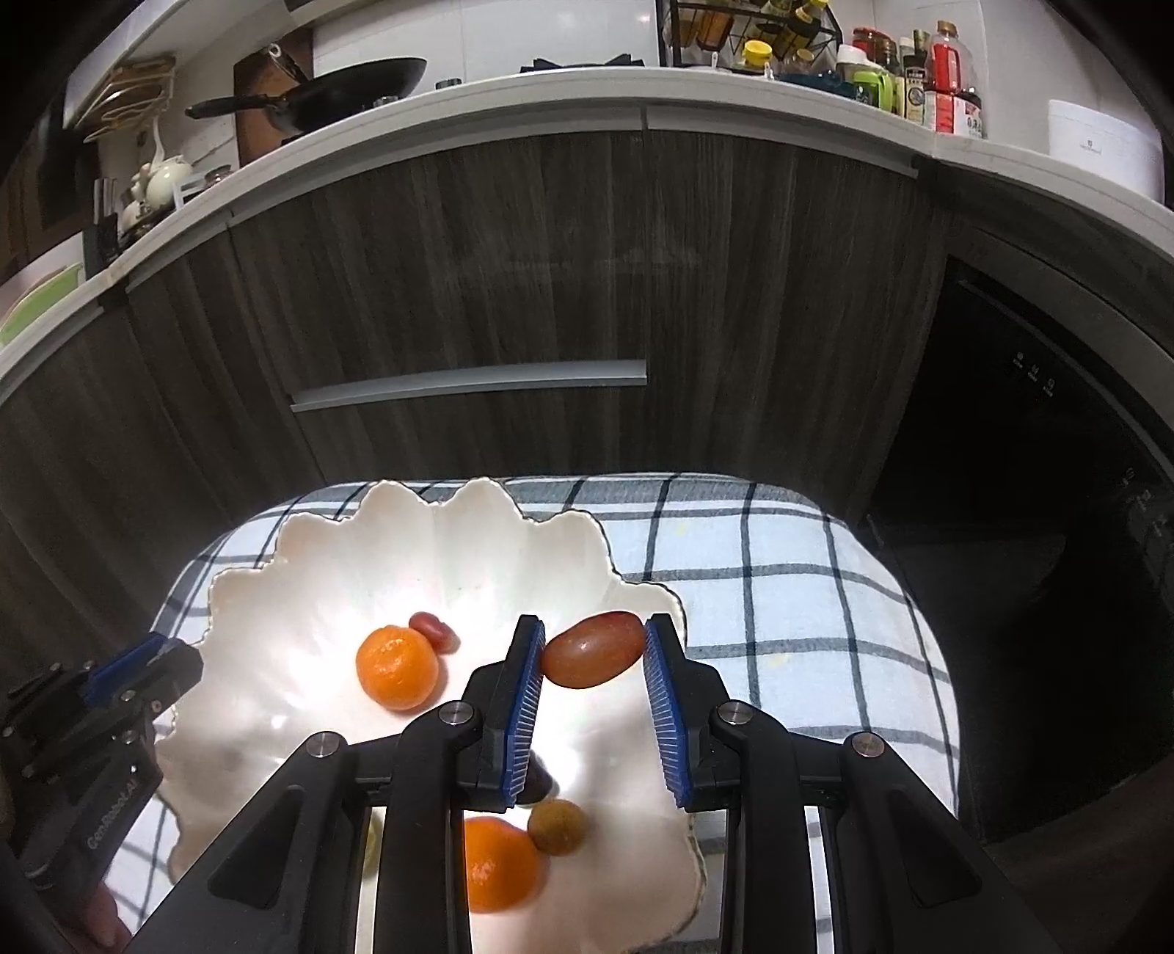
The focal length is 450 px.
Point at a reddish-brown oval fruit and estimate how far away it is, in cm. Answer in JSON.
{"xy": [593, 650], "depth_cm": 11.3}
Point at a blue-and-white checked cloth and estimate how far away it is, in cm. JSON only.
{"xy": [793, 588], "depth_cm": 25.7}
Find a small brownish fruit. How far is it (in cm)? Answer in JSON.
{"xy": [556, 828], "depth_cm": 15.1}
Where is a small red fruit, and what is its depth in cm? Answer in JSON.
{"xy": [434, 632], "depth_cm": 23.1}
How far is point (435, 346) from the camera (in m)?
0.572
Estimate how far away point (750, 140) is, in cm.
36.2
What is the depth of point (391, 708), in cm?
20.3
